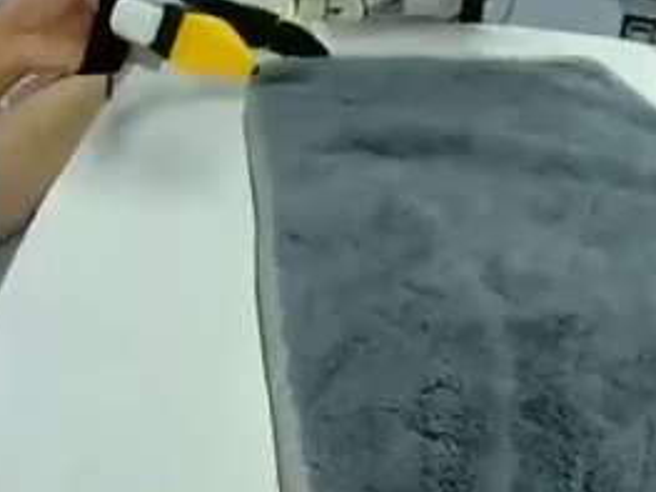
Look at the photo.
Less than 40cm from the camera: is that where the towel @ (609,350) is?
Yes.
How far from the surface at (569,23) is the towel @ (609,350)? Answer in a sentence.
In the real scene, the towel @ (609,350) and the surface at (569,23) are separated by 242.2cm, point to point.
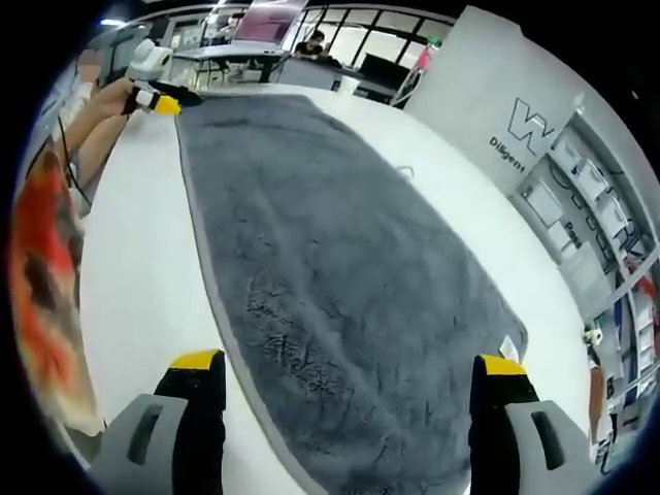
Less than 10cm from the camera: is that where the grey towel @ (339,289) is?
No.
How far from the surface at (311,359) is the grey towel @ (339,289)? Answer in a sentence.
In the real scene, the grey towel @ (339,289) and the surface at (311,359) are separated by 6.3cm, point to point.
